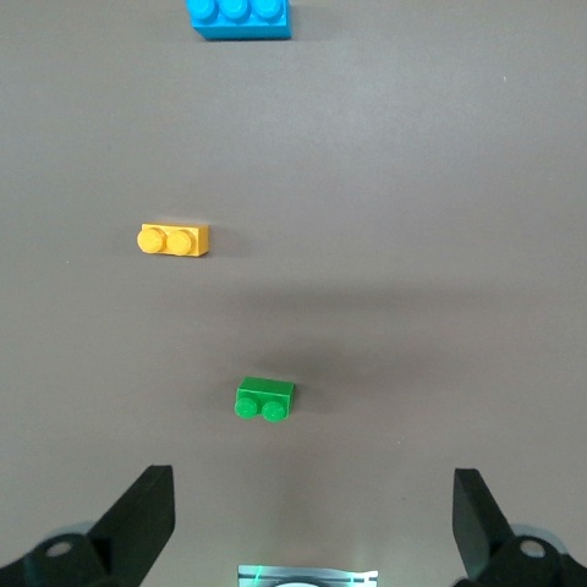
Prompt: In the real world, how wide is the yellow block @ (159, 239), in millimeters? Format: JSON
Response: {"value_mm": 33}

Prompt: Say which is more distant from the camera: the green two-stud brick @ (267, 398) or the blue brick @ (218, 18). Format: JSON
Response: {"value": "green two-stud brick"}

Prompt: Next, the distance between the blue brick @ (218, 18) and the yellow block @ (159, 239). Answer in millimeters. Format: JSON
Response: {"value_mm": 225}

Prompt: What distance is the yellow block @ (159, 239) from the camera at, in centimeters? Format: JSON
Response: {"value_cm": 50.1}

